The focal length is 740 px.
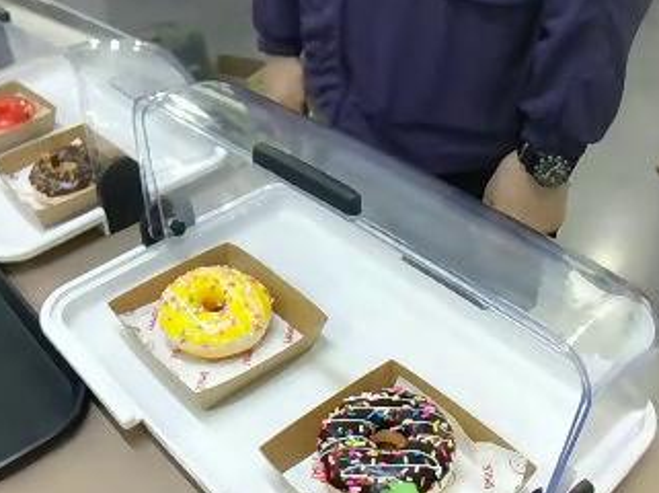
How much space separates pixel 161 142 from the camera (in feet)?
2.16

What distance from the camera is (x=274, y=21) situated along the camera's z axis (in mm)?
956

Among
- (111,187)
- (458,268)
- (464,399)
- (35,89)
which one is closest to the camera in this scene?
(458,268)

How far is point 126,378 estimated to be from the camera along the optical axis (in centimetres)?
57.4

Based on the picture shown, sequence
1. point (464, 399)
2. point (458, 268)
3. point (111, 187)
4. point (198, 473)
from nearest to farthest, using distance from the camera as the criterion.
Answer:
point (458, 268) < point (198, 473) < point (464, 399) < point (111, 187)

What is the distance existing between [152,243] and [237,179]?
0.12 m

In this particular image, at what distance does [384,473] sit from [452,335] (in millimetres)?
183

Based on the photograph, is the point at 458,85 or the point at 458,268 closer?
the point at 458,268

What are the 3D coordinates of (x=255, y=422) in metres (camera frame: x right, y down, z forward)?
(-0.054, 0.132, 0.545)

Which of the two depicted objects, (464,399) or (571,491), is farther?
(464,399)

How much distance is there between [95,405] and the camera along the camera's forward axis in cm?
55.9

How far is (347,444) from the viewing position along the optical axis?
48.1cm

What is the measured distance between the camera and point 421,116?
82.0 centimetres

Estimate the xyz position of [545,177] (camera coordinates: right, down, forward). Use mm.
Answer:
(236, -75, 787)

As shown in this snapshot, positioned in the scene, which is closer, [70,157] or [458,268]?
[458,268]

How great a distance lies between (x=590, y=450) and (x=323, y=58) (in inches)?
23.52

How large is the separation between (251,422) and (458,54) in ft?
1.46

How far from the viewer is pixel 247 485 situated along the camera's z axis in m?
0.50

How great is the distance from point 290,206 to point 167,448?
32.6 cm

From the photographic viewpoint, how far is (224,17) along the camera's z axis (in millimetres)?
3138

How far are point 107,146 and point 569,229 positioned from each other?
1.66 m

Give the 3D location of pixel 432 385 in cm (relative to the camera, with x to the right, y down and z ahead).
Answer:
(8.2, 10.8, 57.4)

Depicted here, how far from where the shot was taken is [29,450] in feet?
1.67
